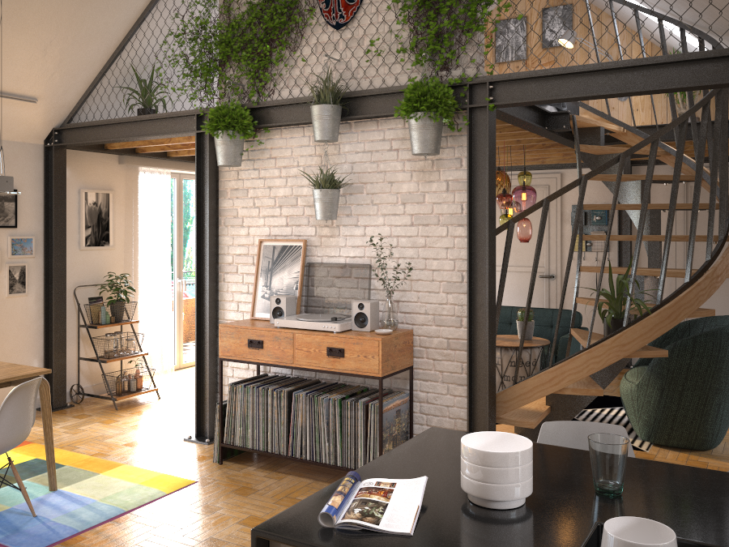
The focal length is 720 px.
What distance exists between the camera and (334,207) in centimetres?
472

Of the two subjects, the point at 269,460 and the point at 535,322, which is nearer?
the point at 269,460

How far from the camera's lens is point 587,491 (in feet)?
6.36

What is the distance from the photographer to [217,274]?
5.51 meters

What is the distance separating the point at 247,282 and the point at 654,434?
10.5ft

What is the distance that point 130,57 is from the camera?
19.1ft

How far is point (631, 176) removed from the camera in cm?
541

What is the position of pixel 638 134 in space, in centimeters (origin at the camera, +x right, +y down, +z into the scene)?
(231, -117, 601)

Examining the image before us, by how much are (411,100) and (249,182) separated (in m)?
1.57

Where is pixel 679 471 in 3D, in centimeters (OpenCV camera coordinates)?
(90, 56, 210)

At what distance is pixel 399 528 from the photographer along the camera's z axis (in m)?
1.68

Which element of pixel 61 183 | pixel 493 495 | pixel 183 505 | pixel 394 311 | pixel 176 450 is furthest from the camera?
pixel 61 183

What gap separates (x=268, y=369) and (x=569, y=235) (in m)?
4.93

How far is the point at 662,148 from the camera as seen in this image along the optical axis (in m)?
5.84

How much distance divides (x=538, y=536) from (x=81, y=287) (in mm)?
6008

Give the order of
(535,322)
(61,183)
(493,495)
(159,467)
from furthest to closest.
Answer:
1. (535,322)
2. (61,183)
3. (159,467)
4. (493,495)

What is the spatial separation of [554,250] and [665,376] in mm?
3824

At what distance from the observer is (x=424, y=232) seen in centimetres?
462

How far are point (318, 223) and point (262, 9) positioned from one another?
1608mm

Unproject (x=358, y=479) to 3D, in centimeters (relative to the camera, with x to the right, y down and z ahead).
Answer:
(-2, 54, 194)

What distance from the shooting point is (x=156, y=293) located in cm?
752

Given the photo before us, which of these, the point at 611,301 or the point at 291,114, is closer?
the point at 611,301

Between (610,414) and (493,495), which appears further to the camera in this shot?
(610,414)
